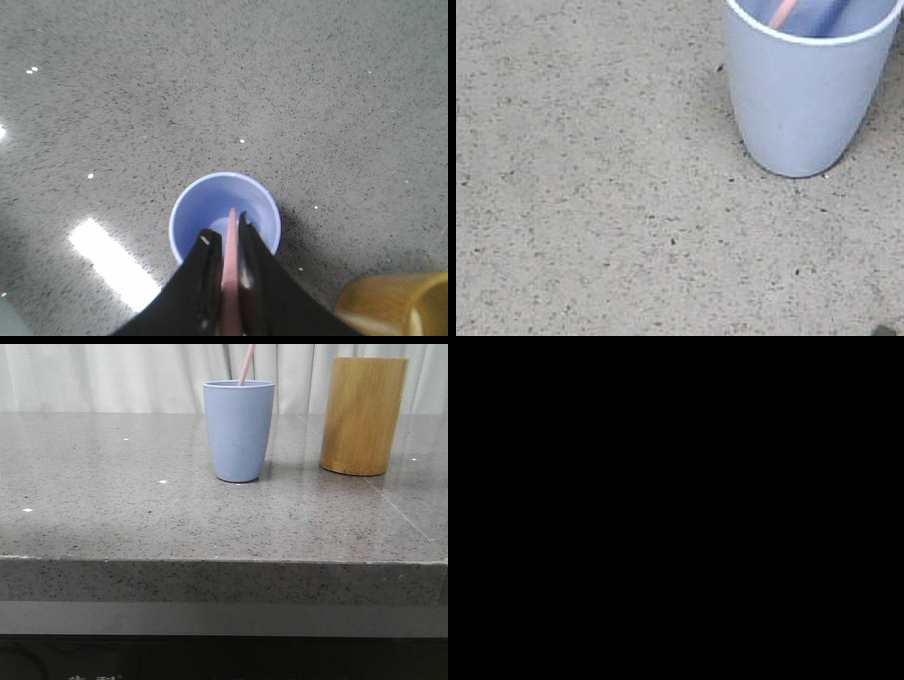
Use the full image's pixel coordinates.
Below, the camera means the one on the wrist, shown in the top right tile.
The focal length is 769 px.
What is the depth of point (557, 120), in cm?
40.8
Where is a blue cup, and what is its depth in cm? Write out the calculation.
Position in the image: (811, 47)
Edges: (725, 53), (893, 38)
Apparent size = √((893 - 725)² + (53 - 38)²) = 169 px
True size ≈ 7.2 cm
Distance = focal length · true size / apparent size = 769 · 7.2 / 169 = 32.8 cm
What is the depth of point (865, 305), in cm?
36.0
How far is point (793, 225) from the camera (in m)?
0.381
